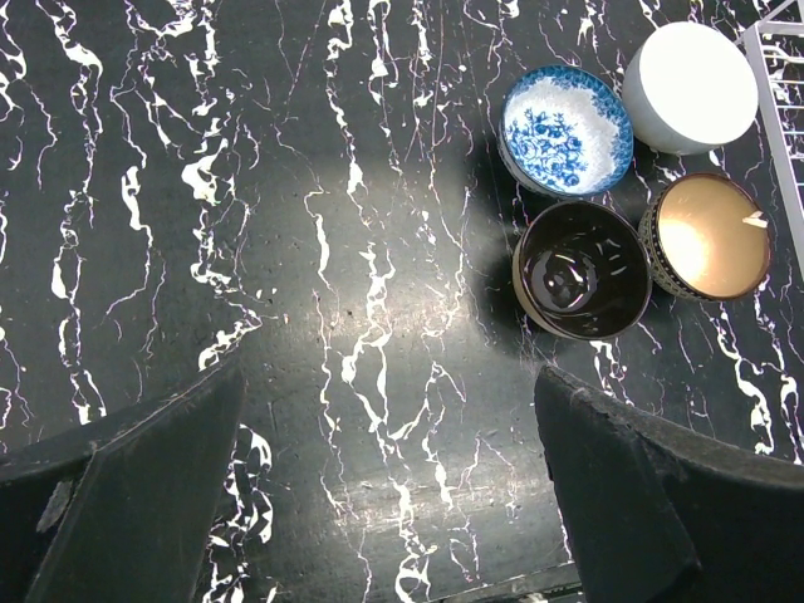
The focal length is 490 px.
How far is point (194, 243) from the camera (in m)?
0.384
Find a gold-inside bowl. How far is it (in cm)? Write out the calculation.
Pixel: (705, 231)
Opposite edges: (687, 176), (726, 299)
Size in the image = sqrt((726 - 687)^2 + (299 - 176)^2) = 129 px
Real size: about 11.0 cm
Depth = focal length * real size / size in the image = 490 * 11.0 / 129 = 41.8 cm
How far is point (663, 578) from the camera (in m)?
0.079
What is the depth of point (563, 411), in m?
0.123
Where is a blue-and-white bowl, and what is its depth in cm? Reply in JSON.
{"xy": [565, 138], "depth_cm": 44.9}
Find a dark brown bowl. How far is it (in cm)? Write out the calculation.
Pixel: (582, 273)
Opposite edges: (582, 201), (582, 338)
Size in the image = 338 - 201 = 137 px
Real size: about 10.7 cm
Depth = focal length * real size / size in the image = 490 * 10.7 / 137 = 38.3 cm
